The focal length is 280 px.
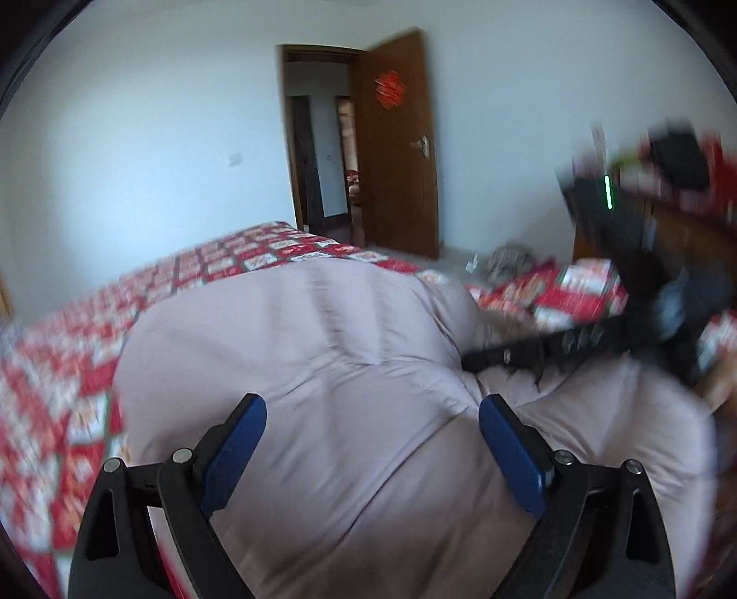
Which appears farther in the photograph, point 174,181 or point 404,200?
point 404,200

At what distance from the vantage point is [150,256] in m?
1.539

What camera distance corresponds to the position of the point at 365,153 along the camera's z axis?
2.387m

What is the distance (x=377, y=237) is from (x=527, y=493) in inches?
111.80

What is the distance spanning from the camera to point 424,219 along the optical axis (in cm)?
219.4

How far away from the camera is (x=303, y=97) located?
9.520 feet

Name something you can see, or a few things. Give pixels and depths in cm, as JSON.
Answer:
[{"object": "brown wooden door", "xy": [399, 152], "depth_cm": 207.8}]

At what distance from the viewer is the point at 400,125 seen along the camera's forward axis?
1916 mm

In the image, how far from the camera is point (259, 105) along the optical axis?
1616mm

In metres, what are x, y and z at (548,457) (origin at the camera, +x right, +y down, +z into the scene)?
(0.053, 0.042, 0.065)

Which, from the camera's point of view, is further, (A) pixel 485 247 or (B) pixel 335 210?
(B) pixel 335 210

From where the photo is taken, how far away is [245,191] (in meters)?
1.854

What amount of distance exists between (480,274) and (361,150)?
1648mm

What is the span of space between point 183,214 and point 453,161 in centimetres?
205.0

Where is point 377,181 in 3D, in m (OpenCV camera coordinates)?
(0.062, -1.273, 2.438)

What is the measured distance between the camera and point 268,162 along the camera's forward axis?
1.876m

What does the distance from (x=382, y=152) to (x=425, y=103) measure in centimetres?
66.2

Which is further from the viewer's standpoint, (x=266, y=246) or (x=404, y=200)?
(x=404, y=200)
